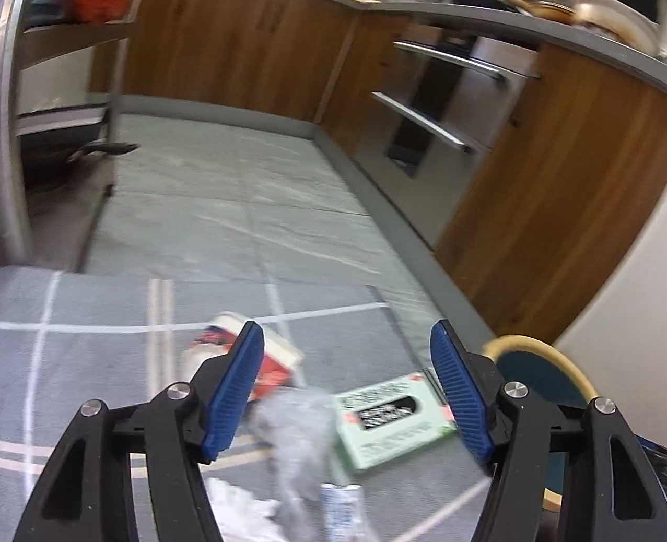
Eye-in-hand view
What's the camera depth reading for the spot at <475, 486>? Reply in plain English.
Looks like 227 mm.
Please compare the spot at <196, 233> and the spot at <606, 197> and say which is nearer to the camera. Reply in plain English.
I'd say the spot at <606, 197>.
What is the distance between the camera and the spot at <581, 287>? Reply in plain English.
469 mm from the camera.
Depth of the spot at <375, 99> from the viewer? Reply in plain English.
About 1079 mm.
what is distance of the spot at <102, 314> to the camera
Reply in plain English.
Somewhere near 240 mm.
At what distance from the camera does the spot at <319, 116> appear? Reply in plain English.
Roughly 1528 mm from the viewpoint.
Now find how far the spot at <319, 116> is from the spot at <102, 314>. Reply in plain English.
About 1547 mm apart.
